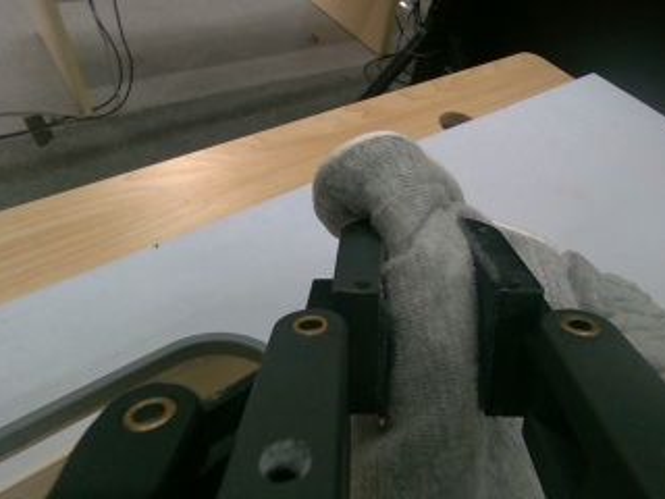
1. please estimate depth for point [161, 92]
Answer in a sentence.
It's roughly 1.61 m from the lens.
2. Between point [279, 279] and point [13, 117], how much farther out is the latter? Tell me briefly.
Just about 1.13 m.
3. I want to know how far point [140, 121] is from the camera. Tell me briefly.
About 1.50 m.
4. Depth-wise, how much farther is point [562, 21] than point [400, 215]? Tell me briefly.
1.04 m more distance.
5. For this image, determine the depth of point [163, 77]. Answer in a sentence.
I'd say 1.66 m.
